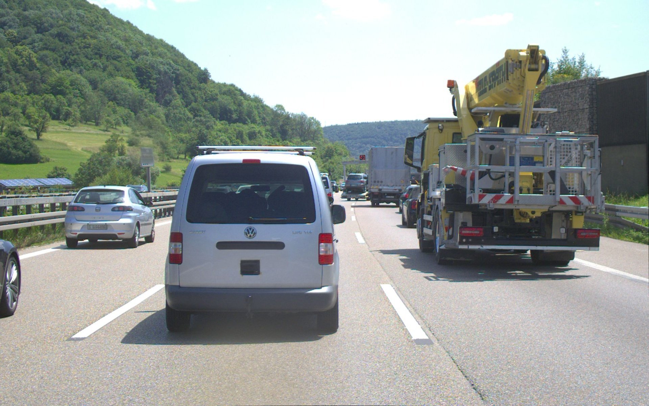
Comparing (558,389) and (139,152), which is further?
(139,152)

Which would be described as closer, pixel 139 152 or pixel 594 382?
pixel 594 382

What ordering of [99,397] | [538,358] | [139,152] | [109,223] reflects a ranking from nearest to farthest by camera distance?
[99,397]
[538,358]
[109,223]
[139,152]

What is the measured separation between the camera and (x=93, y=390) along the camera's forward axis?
859 centimetres

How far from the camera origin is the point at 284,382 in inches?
352

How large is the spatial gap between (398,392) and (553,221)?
39.0 ft

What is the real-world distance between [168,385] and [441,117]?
55.4 ft

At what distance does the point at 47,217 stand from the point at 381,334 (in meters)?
19.3

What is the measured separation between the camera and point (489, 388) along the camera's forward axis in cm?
862

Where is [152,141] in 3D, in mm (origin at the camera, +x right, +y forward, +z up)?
(-7772, 53098, 2599)

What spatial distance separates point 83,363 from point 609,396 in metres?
4.37

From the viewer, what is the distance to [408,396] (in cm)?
831

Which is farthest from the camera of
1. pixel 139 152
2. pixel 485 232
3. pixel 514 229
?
pixel 139 152

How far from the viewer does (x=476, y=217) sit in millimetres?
20214

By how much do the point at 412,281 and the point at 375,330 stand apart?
6.16 meters

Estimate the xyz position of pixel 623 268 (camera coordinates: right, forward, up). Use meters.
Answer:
(5.34, 20.54, -1.22)

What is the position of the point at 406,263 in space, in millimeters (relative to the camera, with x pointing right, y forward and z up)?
(1591, 21834, -1207)

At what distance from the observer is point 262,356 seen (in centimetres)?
1029

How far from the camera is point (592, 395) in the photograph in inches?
330

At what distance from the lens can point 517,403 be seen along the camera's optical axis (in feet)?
26.6

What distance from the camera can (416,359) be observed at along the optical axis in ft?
33.1

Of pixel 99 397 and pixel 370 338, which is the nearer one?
pixel 99 397

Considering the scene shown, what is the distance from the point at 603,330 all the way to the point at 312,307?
11.0ft
